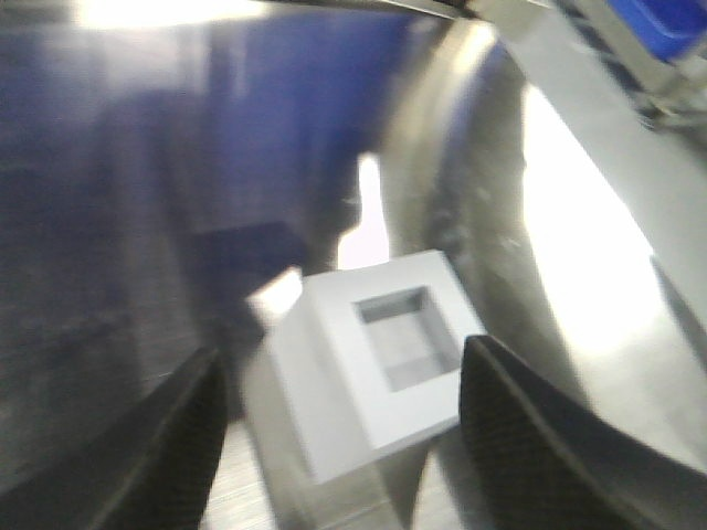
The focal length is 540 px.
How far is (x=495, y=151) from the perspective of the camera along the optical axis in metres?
0.53

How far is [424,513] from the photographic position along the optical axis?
1.021 ft

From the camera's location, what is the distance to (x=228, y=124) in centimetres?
43.2

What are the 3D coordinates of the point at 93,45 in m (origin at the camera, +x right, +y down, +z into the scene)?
(-0.193, -0.153, 0.429)

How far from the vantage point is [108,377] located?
0.29 meters

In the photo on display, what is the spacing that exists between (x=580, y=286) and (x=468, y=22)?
36.6cm

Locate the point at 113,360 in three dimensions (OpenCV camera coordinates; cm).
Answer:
(-12.5, 6.5, 30.0)

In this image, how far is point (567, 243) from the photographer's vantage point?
485mm

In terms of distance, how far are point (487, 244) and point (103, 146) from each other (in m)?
0.30

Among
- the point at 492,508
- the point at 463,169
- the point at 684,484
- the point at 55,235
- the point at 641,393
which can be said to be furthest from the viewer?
the point at 463,169

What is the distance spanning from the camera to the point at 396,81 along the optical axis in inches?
21.24

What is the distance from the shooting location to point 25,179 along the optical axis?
0.34 metres

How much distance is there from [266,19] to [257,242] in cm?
26.0

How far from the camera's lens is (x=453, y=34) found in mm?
633

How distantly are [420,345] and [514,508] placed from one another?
20.6 centimetres

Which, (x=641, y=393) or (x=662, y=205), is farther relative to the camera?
(x=662, y=205)

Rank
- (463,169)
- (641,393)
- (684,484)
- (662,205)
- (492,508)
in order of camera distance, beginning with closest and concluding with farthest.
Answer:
(684,484)
(492,508)
(641,393)
(463,169)
(662,205)

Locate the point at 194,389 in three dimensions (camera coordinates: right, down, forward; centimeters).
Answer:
(-2.6, 2.6, 9.7)

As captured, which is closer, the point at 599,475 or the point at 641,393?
the point at 599,475

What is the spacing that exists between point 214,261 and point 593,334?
0.30 meters

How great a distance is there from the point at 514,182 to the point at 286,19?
27.2 cm

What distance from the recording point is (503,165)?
0.52 meters

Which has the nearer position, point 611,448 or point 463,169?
point 611,448
